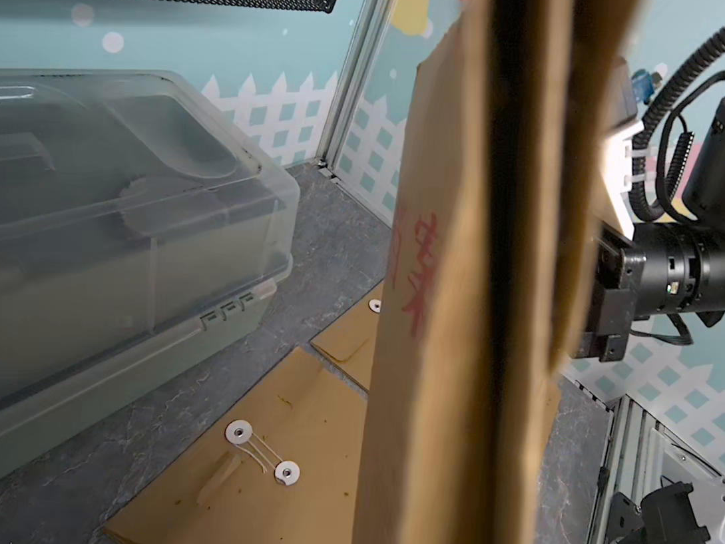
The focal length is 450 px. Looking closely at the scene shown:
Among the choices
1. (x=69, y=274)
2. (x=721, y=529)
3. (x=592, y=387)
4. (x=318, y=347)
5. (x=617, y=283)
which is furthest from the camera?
(x=592, y=387)

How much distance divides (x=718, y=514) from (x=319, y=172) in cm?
77.9

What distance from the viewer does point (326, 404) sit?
21.83 inches

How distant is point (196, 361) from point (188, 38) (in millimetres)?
358

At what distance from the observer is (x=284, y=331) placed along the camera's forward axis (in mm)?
610

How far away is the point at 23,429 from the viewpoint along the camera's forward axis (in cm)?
38.3

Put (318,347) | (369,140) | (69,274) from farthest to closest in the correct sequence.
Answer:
(369,140), (318,347), (69,274)

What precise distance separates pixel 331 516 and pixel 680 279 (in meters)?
0.394

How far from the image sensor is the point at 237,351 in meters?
0.570

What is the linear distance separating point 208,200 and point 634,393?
746 mm

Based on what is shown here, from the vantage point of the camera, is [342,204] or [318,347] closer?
[318,347]

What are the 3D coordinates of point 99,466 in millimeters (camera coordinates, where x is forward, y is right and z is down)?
(451, -217, 158)

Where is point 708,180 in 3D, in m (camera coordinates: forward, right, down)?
(0.220, 0.199, -0.051)

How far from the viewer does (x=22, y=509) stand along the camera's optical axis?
16.43 inches

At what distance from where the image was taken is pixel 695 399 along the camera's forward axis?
2.179 feet

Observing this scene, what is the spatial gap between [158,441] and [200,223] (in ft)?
0.695

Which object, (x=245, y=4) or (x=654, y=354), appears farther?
(x=654, y=354)

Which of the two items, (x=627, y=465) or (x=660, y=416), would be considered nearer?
(x=627, y=465)

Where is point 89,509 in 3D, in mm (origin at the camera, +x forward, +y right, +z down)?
(427, -213, 182)

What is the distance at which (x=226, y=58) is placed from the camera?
25.86 inches

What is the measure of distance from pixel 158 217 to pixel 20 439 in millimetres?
179

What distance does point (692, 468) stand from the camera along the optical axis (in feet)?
2.181

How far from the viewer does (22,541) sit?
40.3cm
